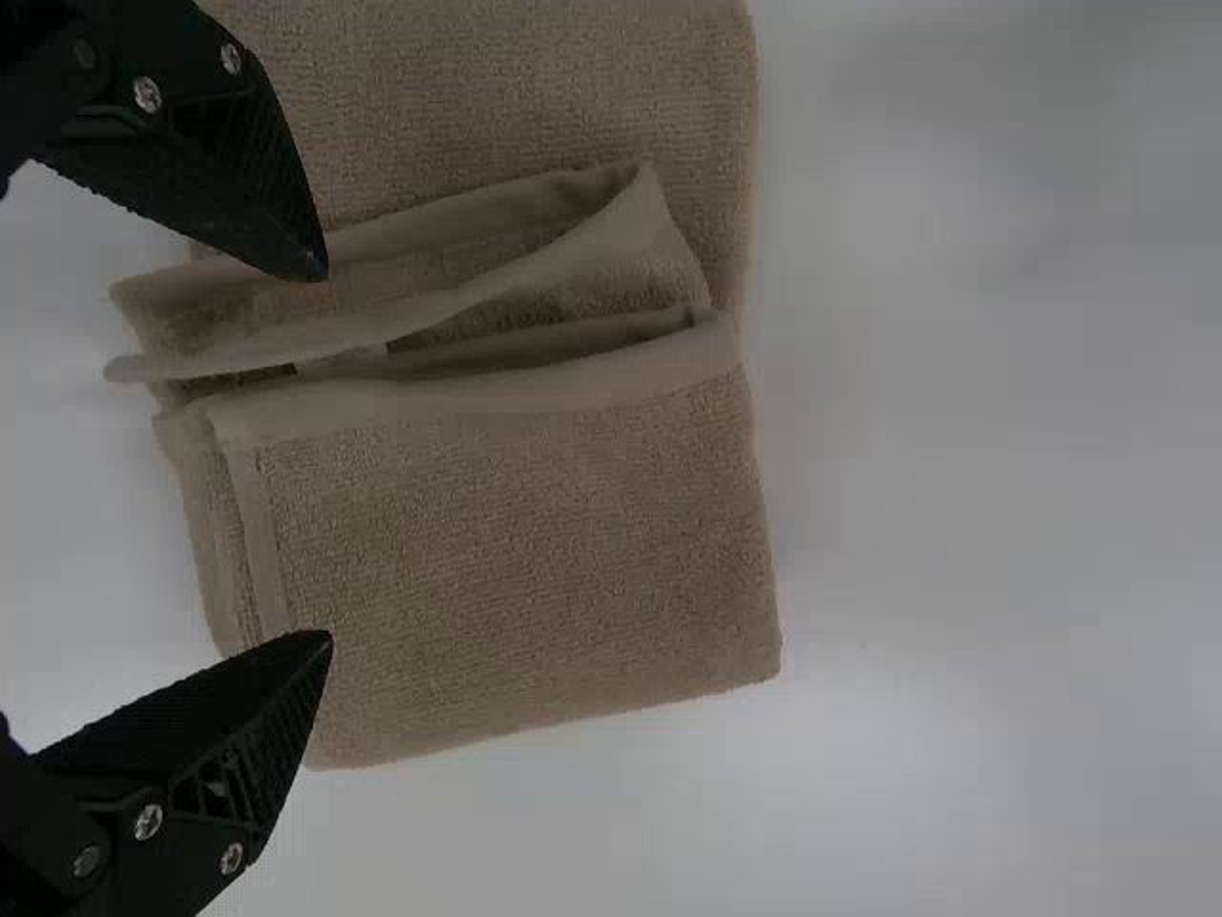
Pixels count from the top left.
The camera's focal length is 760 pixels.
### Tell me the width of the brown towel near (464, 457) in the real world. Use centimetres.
Around 18.1 centimetres

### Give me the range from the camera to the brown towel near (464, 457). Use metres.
Around 0.237 metres

